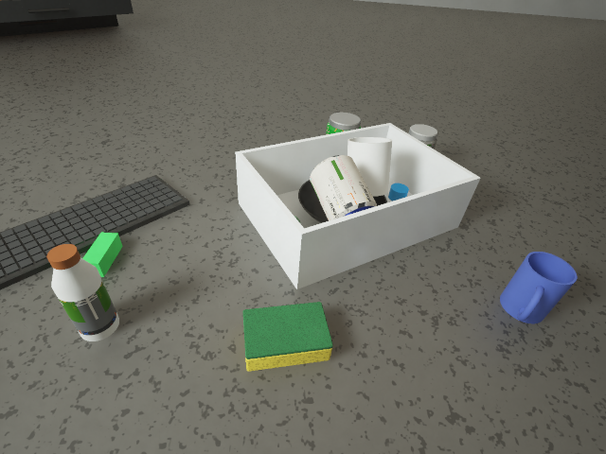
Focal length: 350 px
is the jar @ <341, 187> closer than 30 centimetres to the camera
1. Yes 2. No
2. No
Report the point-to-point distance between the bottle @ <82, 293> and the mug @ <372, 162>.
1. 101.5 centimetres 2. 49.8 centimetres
2. 49.8 centimetres
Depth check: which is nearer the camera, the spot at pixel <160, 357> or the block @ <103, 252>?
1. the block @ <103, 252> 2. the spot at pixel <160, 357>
2. the spot at pixel <160, 357>
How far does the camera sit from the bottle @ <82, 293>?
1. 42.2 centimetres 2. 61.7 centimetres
1. 42.2 centimetres
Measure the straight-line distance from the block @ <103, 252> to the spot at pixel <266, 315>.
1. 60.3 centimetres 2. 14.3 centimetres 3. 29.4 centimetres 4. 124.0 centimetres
3. 29.4 centimetres
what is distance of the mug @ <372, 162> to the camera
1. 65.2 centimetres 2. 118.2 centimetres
1. 65.2 centimetres
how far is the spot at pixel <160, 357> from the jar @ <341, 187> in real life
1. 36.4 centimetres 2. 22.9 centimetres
1. 36.4 centimetres
